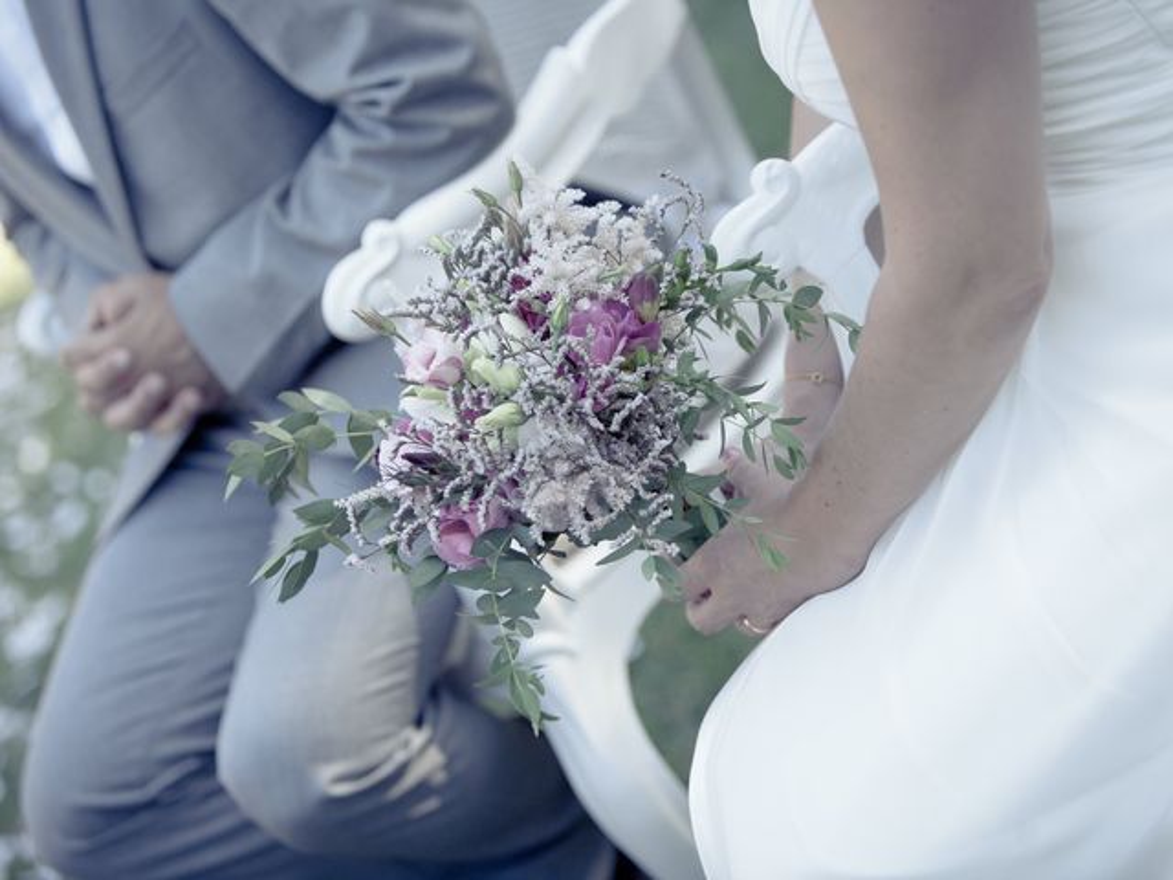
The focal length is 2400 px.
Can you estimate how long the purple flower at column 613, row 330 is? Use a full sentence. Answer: Tip to tip, the purple flower at column 613, row 330 measures about 0.06m.
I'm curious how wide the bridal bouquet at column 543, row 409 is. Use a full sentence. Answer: Side to side, the width of the bridal bouquet at column 543, row 409 is about 0.27m.
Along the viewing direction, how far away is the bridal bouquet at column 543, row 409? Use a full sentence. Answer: Judging by eye, the bridal bouquet at column 543, row 409 is 1.49m from the camera.
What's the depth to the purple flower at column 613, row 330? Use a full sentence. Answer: Relative to the camera, the purple flower at column 613, row 330 sits at a depth of 1.50m.
